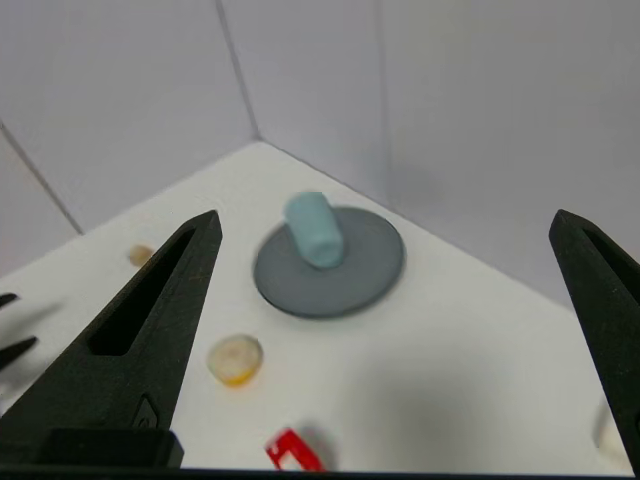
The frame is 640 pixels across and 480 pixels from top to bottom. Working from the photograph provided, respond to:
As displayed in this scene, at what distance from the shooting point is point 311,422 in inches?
19.49

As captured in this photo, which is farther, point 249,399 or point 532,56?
point 249,399

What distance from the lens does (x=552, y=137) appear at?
0.449m

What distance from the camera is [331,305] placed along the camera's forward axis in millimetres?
610

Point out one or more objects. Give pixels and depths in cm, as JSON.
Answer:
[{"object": "plate", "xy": [370, 267], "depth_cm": 66.1}, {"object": "cup", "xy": [315, 229], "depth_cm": 63.6}]

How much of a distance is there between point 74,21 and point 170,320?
2.389 feet

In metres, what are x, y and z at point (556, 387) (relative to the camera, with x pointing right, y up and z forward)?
(0.280, -0.175, 0.492)

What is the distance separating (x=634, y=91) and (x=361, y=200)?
0.498 meters

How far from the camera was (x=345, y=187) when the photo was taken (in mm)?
840

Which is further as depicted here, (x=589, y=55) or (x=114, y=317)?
(x=589, y=55)

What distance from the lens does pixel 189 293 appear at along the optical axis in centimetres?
10.7

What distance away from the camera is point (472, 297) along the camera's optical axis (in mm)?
611

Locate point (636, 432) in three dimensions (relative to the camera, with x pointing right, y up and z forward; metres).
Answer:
(0.063, -0.038, 0.082)

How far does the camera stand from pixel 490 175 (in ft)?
1.767

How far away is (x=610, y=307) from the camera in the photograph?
92mm

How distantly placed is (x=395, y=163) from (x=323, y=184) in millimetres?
237

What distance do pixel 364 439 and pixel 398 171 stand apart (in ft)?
1.267

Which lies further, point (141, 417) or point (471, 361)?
point (471, 361)
